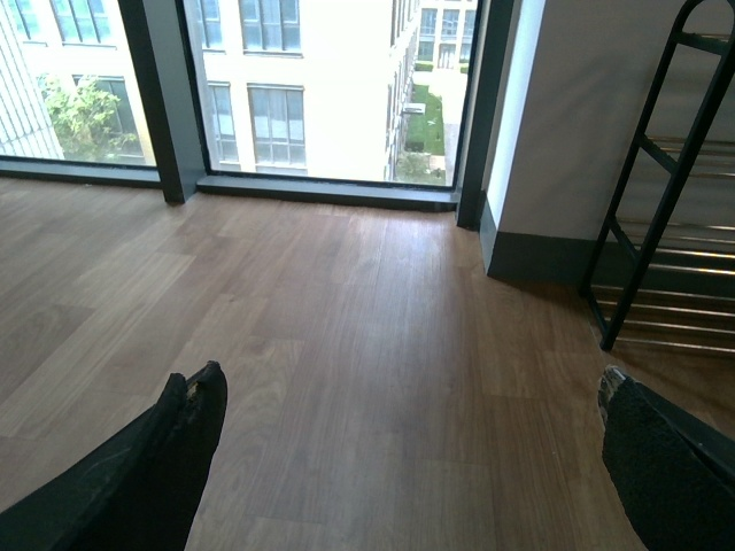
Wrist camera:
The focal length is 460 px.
Which one's further back, pixel (543, 478) or pixel (393, 325)?
pixel (393, 325)

How far off is pixel (542, 155) from whoever took this picture, in centimetres? Leave out the unit.
91.2

Where along the depth axis is pixel (415, 334), counting from the camera, in centimetres? Leave out the unit.
85.6

Tell me whether pixel (518, 22) is closer to the camera than pixel (285, 361). Answer yes or no.
no

how far apart pixel (518, 22) and pixel (54, 28)
[centimetres] Leave out the unit.
138.6

Estimate the camera's range to pixel (54, 28). [centimetres] Leave out the unit.
141.1

